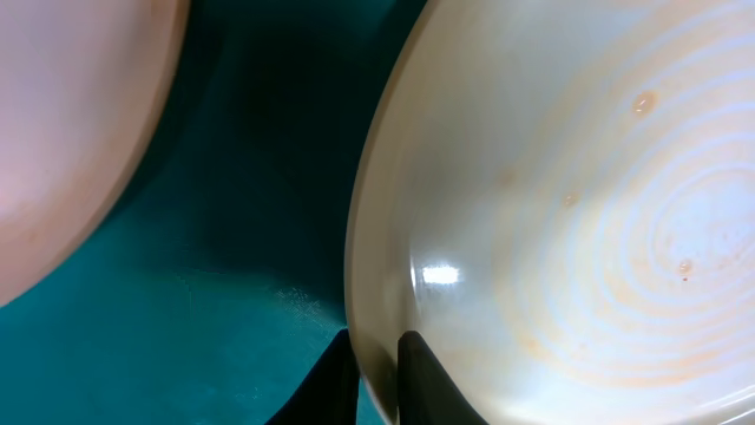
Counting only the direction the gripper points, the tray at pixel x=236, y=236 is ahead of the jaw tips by 1 centimeter.
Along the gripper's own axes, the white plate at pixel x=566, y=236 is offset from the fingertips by 5 centimeters right, 2 centimeters up and 1 centimeter forward.
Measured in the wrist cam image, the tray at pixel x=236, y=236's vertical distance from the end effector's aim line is 3 centimeters up.
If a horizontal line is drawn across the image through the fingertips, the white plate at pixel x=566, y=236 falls above it.
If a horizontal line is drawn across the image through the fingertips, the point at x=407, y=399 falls below it.
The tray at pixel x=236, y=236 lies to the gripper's left.
